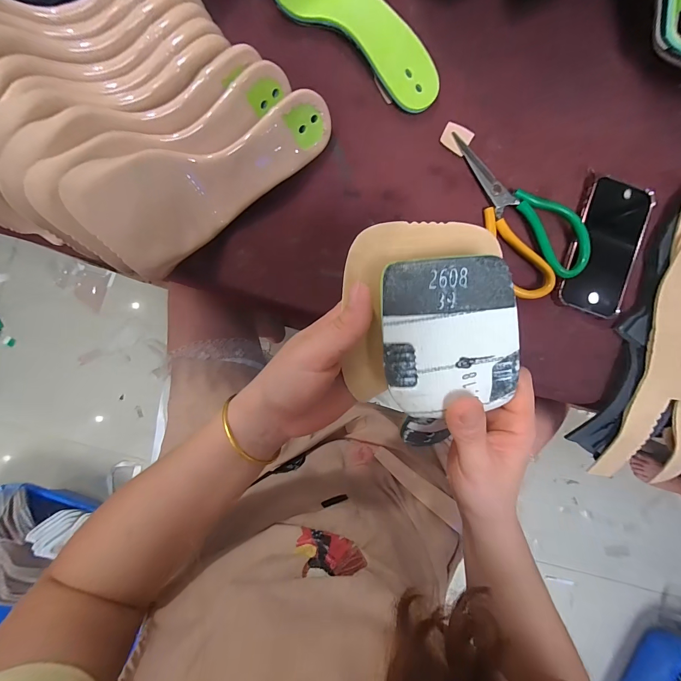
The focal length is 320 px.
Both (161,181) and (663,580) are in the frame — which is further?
(663,580)

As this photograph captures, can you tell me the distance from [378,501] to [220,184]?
37.2 centimetres

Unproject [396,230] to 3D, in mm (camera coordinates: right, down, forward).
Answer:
(34, -65, 190)

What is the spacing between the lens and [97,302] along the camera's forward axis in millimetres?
971

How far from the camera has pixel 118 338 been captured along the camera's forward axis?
0.989 meters

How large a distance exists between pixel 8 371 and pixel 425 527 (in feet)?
3.962

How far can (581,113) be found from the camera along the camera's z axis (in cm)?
35.7

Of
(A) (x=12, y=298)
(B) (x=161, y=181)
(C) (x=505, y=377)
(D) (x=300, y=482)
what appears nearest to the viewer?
(C) (x=505, y=377)

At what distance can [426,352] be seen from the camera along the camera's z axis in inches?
7.39

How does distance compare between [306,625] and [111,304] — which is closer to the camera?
[306,625]

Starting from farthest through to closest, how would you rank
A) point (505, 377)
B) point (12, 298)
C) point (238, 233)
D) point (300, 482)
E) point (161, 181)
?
point (12, 298), point (300, 482), point (238, 233), point (161, 181), point (505, 377)

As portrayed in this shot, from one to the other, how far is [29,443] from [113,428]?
0.228m

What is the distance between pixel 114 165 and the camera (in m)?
0.239

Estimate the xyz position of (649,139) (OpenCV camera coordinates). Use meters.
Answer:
(0.354, -0.229, 0.366)

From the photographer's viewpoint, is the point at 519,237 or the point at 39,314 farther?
the point at 39,314

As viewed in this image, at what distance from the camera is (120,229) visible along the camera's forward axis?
24.1 centimetres

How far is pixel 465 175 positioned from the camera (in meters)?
0.347

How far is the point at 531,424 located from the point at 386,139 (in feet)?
1.011

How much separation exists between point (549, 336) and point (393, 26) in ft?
1.182

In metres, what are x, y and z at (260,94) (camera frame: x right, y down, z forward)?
(-0.076, -0.231, 0.300)

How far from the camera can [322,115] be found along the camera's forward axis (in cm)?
31.5

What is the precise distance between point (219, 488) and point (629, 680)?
1.677 metres

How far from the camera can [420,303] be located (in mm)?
176
